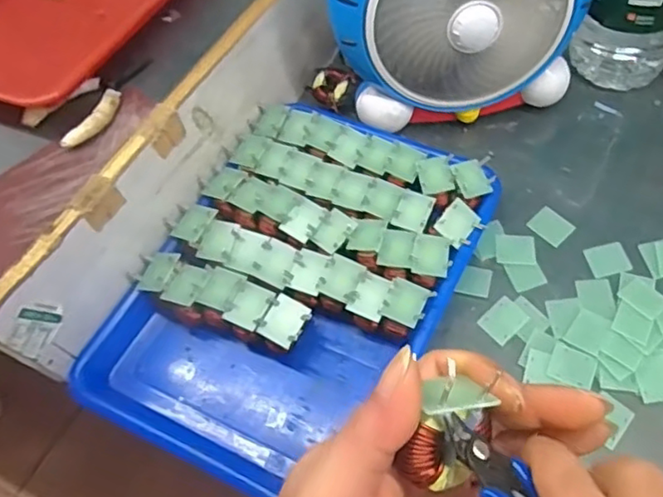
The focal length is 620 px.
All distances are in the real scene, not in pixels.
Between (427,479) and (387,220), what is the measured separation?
0.302 meters

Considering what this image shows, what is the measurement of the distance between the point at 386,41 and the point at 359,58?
3.3 cm

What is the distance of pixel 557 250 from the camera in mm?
536

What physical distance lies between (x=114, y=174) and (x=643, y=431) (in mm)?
450

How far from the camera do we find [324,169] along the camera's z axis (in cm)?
55.9

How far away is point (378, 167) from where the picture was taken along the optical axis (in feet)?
1.832

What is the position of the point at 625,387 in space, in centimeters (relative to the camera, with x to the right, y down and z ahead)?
(23.0, 10.9, 46.3)

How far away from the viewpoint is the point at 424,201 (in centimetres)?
53.1

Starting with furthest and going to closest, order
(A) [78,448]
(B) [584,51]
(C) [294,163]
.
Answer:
(A) [78,448] > (B) [584,51] > (C) [294,163]

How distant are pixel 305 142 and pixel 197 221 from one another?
124mm

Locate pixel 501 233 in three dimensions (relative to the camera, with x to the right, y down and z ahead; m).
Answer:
(0.157, -0.014, 0.550)

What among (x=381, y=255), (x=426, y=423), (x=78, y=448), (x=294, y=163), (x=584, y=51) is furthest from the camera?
(x=78, y=448)

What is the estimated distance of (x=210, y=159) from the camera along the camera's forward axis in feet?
1.904

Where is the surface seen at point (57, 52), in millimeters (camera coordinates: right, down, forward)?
(-326, -238, 781)

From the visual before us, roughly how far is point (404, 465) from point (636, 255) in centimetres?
37.2

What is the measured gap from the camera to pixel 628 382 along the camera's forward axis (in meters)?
0.463

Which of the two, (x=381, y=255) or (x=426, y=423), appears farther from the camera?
(x=381, y=255)

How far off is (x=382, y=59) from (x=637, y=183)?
0.895 ft

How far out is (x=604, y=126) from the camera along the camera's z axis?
0.602 metres

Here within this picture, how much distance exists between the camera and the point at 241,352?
0.534 metres

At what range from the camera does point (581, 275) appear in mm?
520
